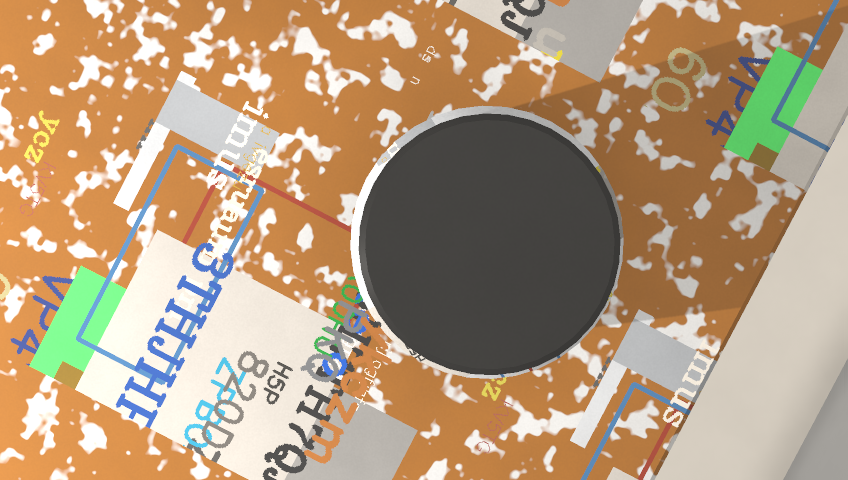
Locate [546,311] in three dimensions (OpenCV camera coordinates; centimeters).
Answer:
(3.5, 2.1, 42.7)

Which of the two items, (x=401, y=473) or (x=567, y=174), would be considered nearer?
(x=567, y=174)

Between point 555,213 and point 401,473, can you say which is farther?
point 401,473

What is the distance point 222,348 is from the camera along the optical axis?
557 millimetres

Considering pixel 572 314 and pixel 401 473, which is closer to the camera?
pixel 572 314

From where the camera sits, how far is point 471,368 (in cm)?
42.7

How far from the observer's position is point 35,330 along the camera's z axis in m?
0.56

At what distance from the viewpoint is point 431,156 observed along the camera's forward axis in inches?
16.75

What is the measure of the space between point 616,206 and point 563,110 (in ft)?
0.38

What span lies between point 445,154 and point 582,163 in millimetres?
40

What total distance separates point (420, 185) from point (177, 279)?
0.533ft

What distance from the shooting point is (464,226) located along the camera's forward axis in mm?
426

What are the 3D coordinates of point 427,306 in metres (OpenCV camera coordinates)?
(0.001, 0.019, 0.427)

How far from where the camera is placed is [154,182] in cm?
55.5

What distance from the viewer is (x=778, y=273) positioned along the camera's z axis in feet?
4.64

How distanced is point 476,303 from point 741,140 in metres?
0.17

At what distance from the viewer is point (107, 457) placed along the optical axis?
0.56 meters

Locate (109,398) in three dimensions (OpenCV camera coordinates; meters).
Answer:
(-0.119, 0.060, 0.558)

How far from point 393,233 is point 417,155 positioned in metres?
0.02

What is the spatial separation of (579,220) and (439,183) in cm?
4.2

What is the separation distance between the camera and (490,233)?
0.43 m
